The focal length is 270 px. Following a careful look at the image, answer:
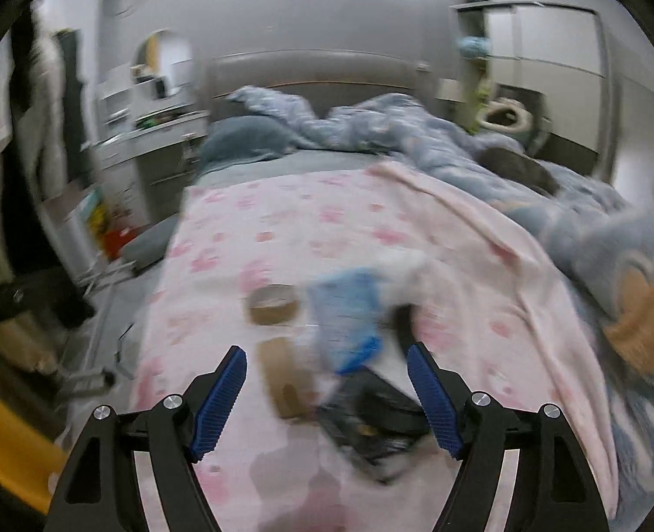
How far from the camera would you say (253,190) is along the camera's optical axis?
22.85 inches

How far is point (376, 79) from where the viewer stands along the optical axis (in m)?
1.57

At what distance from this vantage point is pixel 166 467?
0.04 meters

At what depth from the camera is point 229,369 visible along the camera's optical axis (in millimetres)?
94

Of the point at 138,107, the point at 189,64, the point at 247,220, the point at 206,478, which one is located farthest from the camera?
the point at 138,107

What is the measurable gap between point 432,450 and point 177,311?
285mm

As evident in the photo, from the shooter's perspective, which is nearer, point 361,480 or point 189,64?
point 361,480

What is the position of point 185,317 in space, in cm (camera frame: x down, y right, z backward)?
(5.5, -15.5, -26.0)

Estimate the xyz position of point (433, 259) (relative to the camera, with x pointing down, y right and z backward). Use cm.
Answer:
(-0.9, 12.3, -29.3)

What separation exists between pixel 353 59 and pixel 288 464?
2.10 m

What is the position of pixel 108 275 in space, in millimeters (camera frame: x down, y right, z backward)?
(38, -1141, -1054)

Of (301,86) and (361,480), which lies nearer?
(361,480)

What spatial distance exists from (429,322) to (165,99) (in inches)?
75.93

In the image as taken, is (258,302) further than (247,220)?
No

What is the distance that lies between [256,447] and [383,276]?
16.1 cm

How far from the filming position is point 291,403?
15.6 cm

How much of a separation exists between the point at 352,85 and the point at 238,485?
1.99 metres

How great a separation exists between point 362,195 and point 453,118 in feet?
7.18

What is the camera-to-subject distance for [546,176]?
573 mm

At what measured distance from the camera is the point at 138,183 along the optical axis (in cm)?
126.1

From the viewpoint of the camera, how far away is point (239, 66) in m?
1.27

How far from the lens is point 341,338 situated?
182 mm

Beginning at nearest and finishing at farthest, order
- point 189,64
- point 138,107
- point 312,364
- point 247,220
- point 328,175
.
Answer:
point 312,364 → point 247,220 → point 328,175 → point 189,64 → point 138,107
